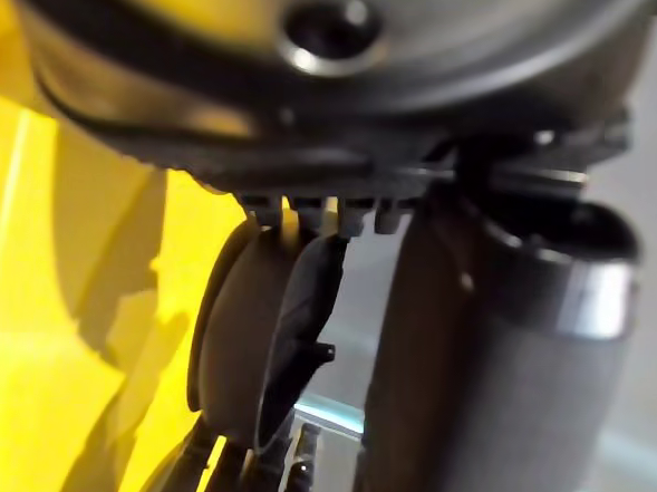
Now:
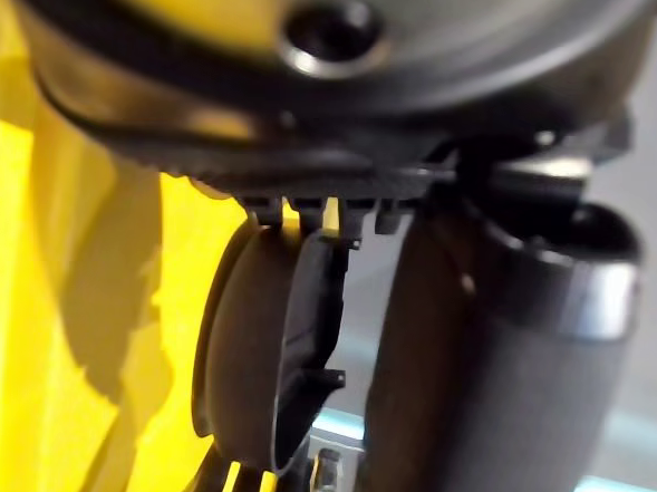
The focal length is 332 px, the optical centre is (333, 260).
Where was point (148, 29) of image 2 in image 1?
on the gripper
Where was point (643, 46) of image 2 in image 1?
on the gripper
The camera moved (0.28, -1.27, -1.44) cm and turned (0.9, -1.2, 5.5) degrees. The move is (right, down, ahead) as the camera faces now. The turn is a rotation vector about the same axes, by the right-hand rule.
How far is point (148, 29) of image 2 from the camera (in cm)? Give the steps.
In image 1: it moves with the camera, so can't triangulate
Depth by eye ≈ 4.3 cm
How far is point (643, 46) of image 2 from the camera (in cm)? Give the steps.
In image 1: it moves with the camera, so can't triangulate
Depth by eye ≈ 4.8 cm
